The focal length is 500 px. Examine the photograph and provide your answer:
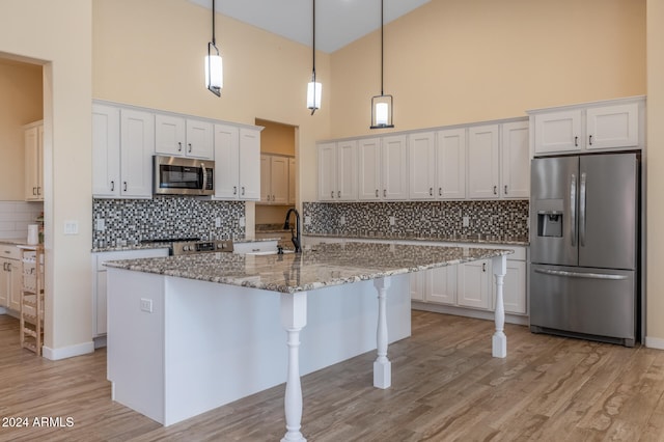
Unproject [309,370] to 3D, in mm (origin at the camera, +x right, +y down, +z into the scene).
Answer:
(-167, 1126, 3787)

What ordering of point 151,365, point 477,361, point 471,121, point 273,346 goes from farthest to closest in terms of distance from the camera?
point 471,121 → point 477,361 → point 273,346 → point 151,365

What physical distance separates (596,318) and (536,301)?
551 millimetres

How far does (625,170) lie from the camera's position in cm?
454

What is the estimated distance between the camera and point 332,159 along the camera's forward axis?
731cm

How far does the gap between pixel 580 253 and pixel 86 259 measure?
4.51 m

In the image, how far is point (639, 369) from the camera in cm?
389

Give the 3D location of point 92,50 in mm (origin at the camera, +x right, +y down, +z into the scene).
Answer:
(-2358, -1683, 4973)

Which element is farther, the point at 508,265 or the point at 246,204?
the point at 246,204

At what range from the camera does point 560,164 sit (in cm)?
486

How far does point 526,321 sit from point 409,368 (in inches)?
82.8

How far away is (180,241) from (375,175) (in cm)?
276

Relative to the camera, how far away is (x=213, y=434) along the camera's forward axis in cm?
274

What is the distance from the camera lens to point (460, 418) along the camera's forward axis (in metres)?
2.97

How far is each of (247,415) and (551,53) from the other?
504 centimetres

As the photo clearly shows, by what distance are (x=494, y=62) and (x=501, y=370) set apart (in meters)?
3.85

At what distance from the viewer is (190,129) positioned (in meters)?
5.45

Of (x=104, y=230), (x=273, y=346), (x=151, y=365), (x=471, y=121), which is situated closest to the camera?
(x=151, y=365)

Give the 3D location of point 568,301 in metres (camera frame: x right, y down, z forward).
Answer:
(2.27, 0.77, 4.86)

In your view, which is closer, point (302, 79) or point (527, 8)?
point (527, 8)

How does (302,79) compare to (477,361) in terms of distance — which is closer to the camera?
(477,361)

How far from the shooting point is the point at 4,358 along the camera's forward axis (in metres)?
4.16

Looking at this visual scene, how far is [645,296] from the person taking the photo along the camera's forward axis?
4590mm
